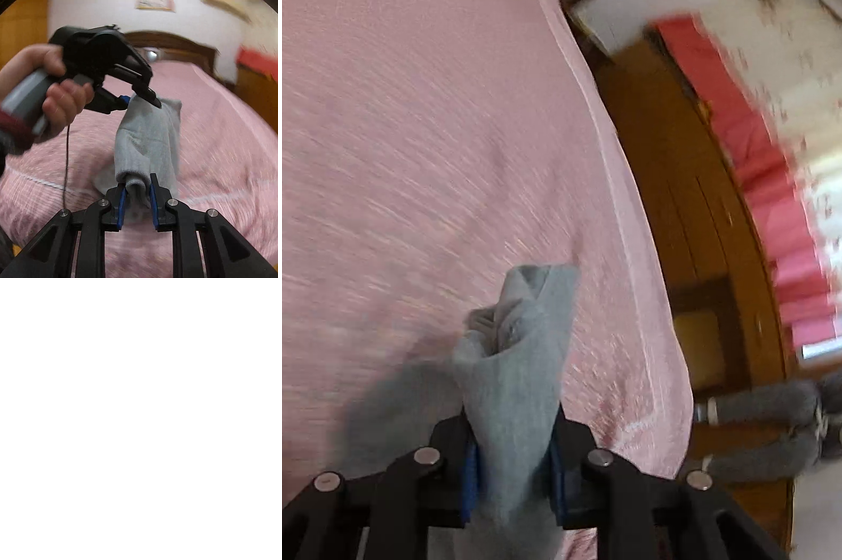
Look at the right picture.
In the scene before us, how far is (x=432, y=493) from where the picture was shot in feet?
0.207

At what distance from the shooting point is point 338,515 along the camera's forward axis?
0.047m

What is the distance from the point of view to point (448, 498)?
6.3 centimetres

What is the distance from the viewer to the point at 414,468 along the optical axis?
0.067m

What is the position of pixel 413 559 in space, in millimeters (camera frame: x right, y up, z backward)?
(-26, -54, -41)

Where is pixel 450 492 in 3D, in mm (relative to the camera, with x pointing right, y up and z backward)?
(-26, -53, -65)

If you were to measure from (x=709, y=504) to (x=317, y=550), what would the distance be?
90mm

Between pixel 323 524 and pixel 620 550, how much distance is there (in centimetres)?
6.5

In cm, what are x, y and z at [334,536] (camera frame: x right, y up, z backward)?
(-4.8, -5.7, -4.2)

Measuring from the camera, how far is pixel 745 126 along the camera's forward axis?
1.604 metres

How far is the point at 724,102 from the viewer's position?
1.649 m

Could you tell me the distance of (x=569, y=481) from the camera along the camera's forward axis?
0.075 metres

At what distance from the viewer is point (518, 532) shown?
8.3 centimetres

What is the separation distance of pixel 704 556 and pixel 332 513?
0.273ft

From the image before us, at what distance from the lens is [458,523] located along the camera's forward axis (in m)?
0.062
